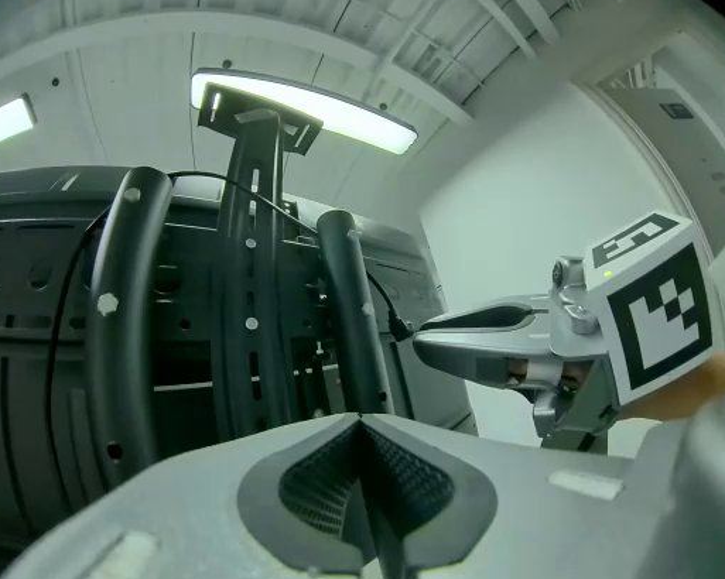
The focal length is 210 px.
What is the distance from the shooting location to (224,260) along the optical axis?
0.191 metres

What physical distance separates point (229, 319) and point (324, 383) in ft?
0.456

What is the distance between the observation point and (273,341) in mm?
191

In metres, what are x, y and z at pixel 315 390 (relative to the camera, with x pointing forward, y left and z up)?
(0.242, 0.058, -0.125)

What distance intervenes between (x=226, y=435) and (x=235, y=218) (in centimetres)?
21.8

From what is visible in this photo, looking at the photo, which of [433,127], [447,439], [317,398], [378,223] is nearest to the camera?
[447,439]

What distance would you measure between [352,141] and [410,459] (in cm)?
184.0

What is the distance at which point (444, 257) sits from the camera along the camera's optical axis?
1.477 metres

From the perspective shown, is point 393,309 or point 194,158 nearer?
point 393,309

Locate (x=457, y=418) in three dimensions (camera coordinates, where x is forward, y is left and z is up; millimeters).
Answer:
(425, -226, -298)

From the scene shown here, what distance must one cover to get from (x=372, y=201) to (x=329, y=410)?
2129mm

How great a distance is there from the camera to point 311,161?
1.562 m

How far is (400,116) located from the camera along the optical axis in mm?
1332

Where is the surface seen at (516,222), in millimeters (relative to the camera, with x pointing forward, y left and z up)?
(1039, -852, 389)

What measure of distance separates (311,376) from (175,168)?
1988 millimetres

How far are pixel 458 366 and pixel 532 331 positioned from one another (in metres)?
0.054

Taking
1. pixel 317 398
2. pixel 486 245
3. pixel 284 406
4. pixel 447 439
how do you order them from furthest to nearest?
pixel 486 245 → pixel 317 398 → pixel 284 406 → pixel 447 439

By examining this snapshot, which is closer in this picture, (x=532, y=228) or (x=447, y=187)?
(x=532, y=228)

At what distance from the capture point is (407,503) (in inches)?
2.36

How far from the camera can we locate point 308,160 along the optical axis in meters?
1.542

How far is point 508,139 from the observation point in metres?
1.024

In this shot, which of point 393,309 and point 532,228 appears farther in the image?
point 532,228

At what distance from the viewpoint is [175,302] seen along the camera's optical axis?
0.492 feet
